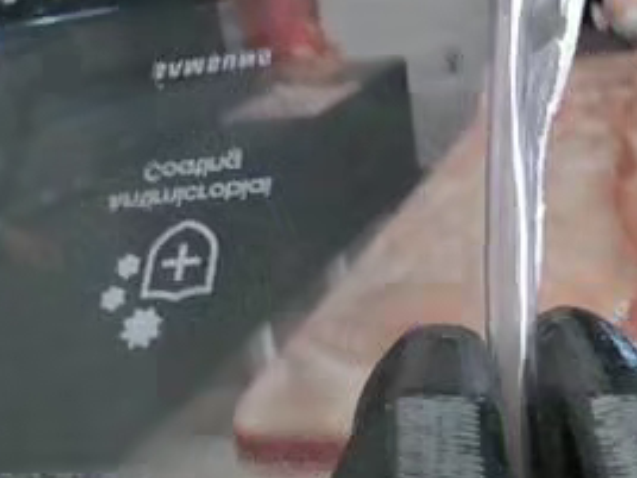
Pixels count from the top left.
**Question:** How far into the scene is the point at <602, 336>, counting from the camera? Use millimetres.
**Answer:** The depth is 82 mm.

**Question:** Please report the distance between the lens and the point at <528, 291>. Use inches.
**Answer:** Looks like 3.8 in.

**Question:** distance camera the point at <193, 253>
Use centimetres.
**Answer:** It's 13.6 cm away.

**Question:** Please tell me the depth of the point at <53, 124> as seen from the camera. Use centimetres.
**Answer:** The depth is 15.3 cm.

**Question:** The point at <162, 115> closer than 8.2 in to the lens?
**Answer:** yep

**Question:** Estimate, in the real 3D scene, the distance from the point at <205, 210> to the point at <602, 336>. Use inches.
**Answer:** About 2.8 in.

